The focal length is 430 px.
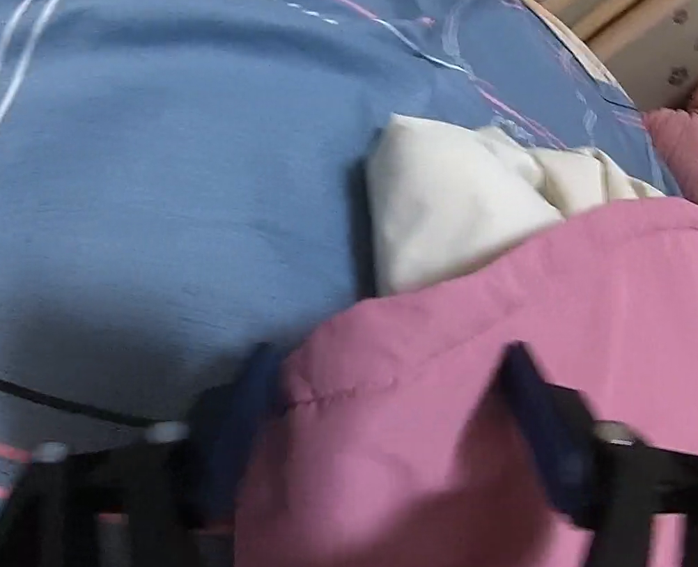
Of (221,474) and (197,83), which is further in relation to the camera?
(197,83)

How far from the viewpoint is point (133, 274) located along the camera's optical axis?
6.14 inches

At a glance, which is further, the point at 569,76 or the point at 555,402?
the point at 569,76

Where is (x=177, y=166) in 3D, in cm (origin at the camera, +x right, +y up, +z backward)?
(-7.8, 5.1, -17.7)

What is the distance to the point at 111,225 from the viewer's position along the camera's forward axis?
156 mm

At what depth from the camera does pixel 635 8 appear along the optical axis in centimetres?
72.7

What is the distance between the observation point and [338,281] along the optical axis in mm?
205

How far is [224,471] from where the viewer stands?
7.6cm

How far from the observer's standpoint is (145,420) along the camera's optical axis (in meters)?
0.140

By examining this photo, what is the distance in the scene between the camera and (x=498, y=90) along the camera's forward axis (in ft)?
1.334

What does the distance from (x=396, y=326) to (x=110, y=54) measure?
7.35 inches

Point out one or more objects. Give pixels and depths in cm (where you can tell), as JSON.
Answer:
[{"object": "folded pink garment", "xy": [604, 318]}, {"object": "bed", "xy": [76, 131], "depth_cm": 15.4}]

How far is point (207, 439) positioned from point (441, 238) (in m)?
0.128

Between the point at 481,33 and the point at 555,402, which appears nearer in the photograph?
the point at 555,402

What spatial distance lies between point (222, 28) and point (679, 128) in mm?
1122

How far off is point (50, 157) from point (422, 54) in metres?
0.277

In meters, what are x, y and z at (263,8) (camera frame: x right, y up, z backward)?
(-0.056, 0.165, -0.218)

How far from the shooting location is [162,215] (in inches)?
6.63
